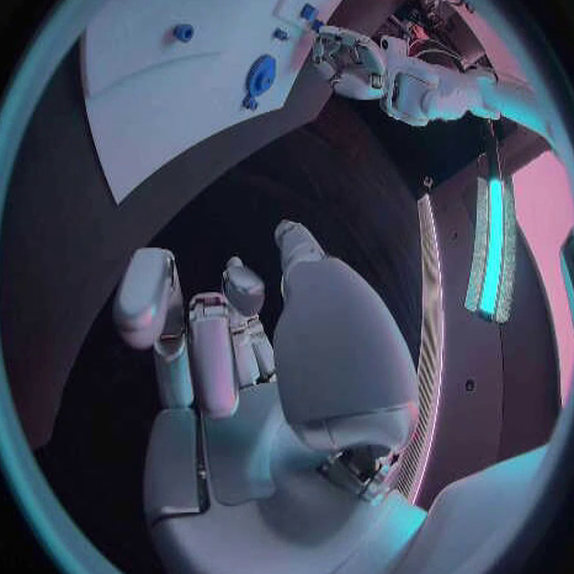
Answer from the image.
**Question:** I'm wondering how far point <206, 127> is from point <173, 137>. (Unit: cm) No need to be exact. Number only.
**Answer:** 6

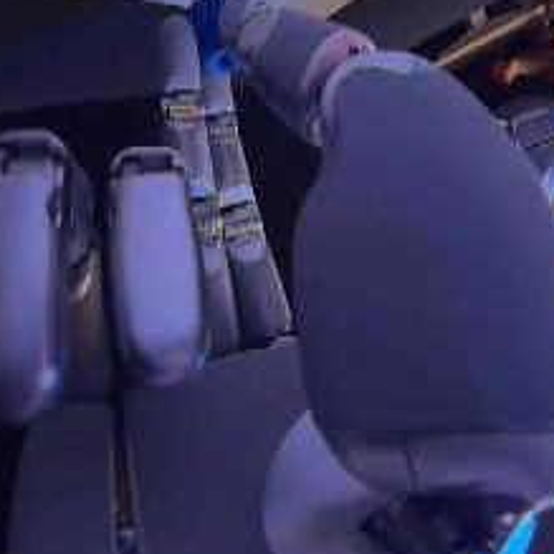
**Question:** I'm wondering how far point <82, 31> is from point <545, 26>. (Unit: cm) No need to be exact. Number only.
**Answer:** 164

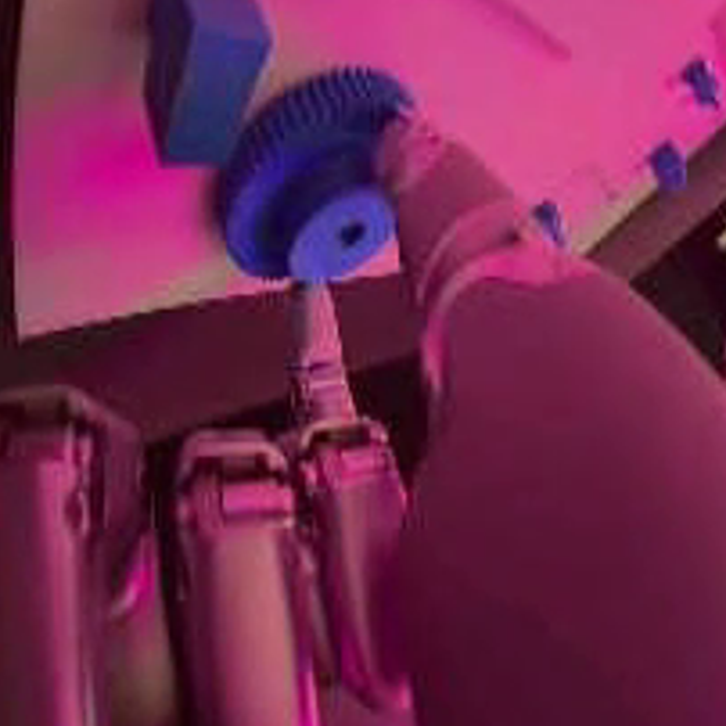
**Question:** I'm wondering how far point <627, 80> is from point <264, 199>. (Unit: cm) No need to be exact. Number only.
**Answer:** 16

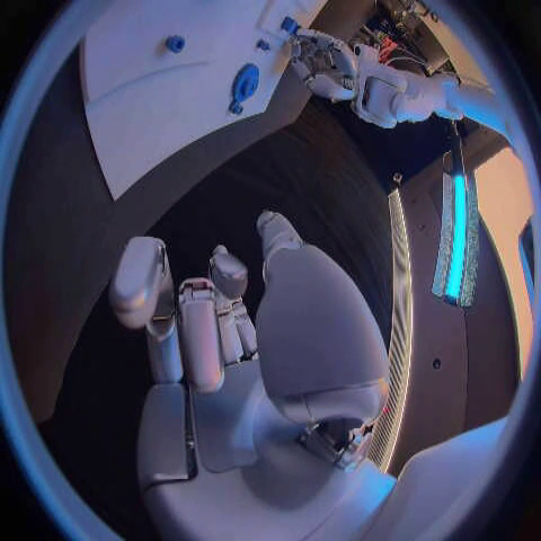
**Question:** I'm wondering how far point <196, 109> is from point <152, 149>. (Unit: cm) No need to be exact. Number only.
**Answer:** 8

